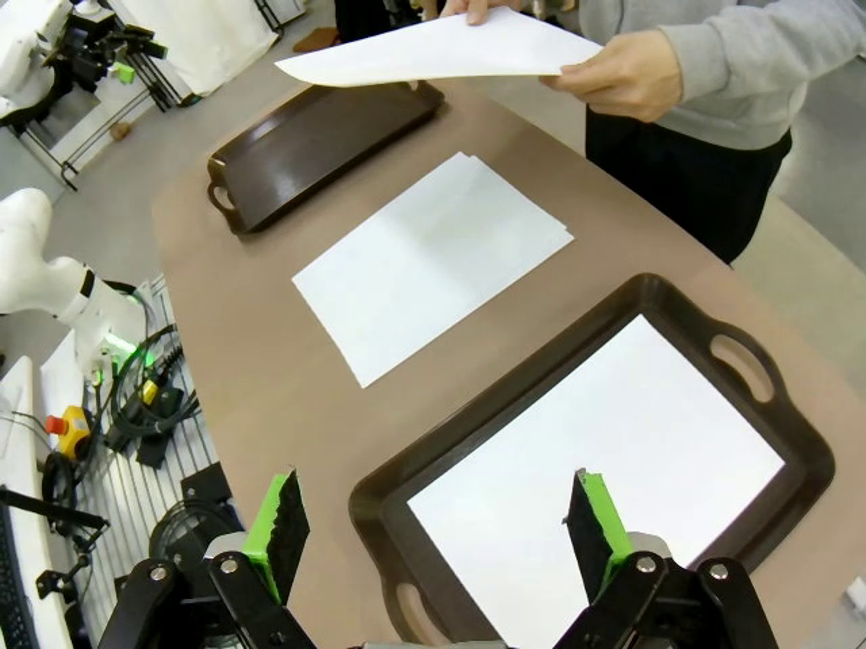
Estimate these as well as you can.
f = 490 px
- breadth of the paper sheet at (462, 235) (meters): 0.29
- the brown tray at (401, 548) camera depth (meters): 0.43
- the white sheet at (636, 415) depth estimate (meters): 0.43
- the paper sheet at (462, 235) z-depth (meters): 0.59
